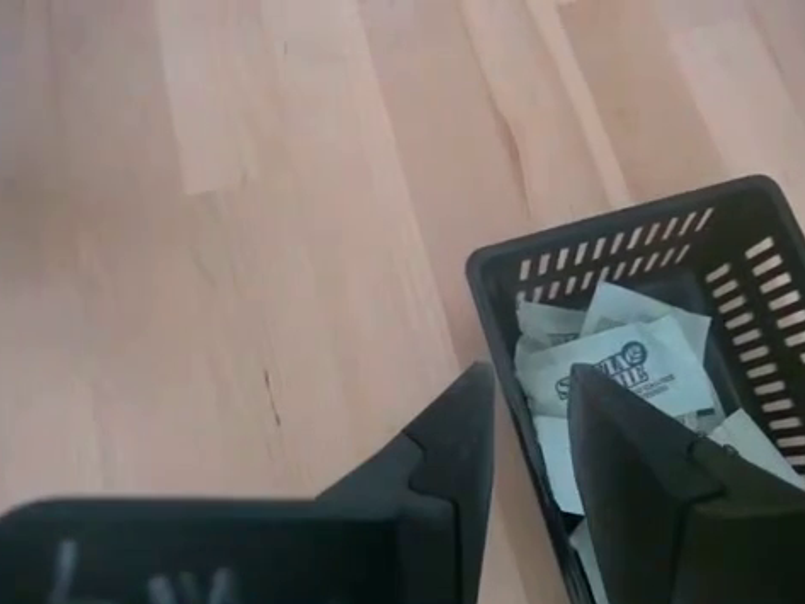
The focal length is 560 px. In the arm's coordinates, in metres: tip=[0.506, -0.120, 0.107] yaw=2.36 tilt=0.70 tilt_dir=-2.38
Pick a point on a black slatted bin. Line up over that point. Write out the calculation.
Black slatted bin: pixel (707, 249)
Going straight down, the gripper lands at: (505, 435)
Error right in the picture ≈ 0.082 m
Error up in the picture ≈ 0.075 m
Picture right, in the arm's axes = (cos(yaw), sin(yaw)) = (cos(2.36), sin(2.36)) = (-0.710, 0.704)
Picture up, in the arm's axes = (-sin(yaw), cos(yaw)) = (-0.704, -0.710)
Move = error right × picture right + error up × picture up = 0.082 × (-0.710, 0.704) + 0.075 × (-0.704, -0.710) = (-0.111, 0.004) m
Goal = tip + move = (0.506, -0.120) + (-0.111, 0.004) = (0.395, -0.116) m
Length of the move = √((-0.111)² + 0.004²) = 0.111 m
Lined up before the move (within 0.02 m)? 0.111 ≥ 0.02, so no
